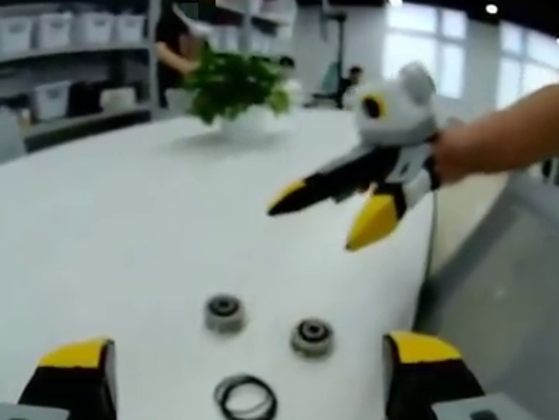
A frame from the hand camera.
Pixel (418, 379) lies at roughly 8 cm from the camera.
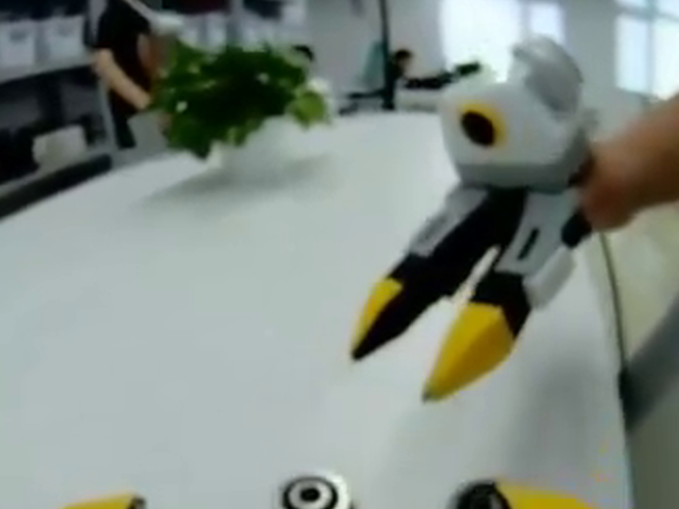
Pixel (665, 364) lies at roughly 26 cm from the camera.
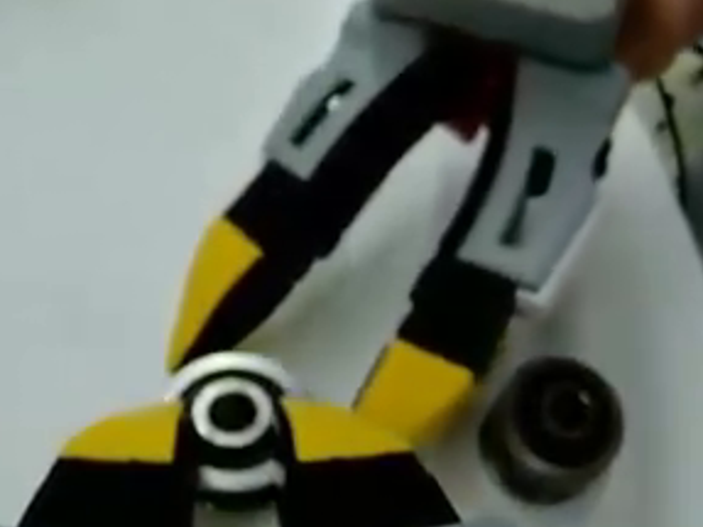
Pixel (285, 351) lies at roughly 17 cm from the camera.
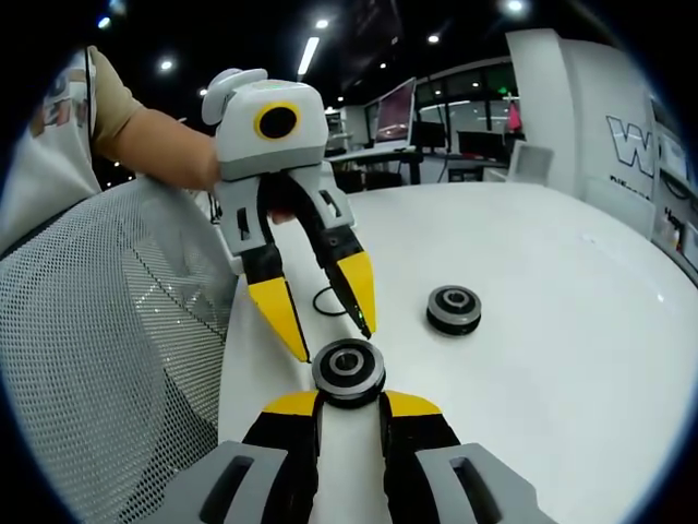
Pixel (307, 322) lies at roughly 19 cm from the camera.
